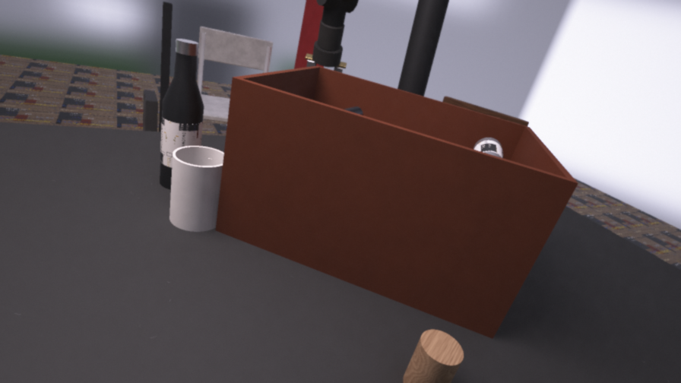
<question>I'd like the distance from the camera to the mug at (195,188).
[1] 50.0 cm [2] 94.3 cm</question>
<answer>1</answer>
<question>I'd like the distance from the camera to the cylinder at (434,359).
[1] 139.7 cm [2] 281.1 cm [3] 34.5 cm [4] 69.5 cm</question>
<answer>3</answer>
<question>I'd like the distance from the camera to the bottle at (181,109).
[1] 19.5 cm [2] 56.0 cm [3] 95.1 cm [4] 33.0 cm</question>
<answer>2</answer>
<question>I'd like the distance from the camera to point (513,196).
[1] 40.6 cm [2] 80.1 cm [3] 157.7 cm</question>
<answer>1</answer>
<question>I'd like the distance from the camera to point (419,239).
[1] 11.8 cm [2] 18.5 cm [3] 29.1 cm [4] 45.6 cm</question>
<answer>4</answer>
